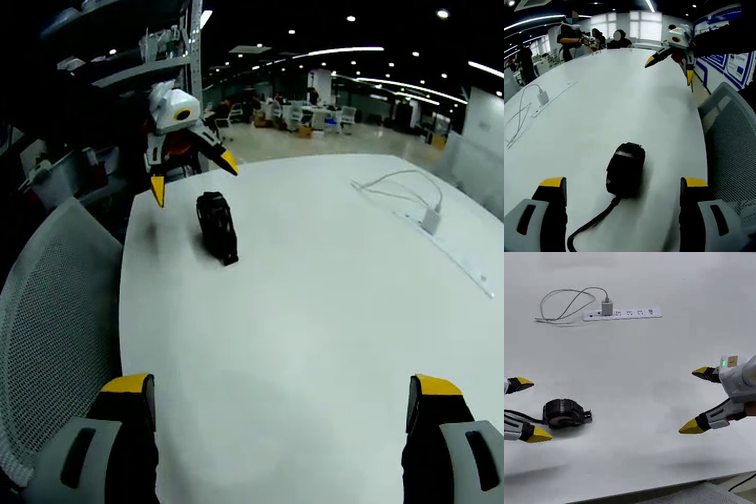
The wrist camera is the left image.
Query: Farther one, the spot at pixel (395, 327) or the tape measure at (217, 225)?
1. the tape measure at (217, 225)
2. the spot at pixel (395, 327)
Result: 1.
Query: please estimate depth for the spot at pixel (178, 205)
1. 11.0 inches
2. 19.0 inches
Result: 2.
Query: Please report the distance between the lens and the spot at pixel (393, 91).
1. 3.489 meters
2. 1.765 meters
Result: 1.
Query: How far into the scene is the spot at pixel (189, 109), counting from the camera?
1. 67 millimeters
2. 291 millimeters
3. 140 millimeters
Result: 2.
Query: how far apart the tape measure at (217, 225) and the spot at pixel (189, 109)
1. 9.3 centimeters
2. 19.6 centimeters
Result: 2.
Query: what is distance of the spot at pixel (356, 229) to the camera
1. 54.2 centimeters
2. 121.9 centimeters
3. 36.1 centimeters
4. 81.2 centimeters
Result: 3.
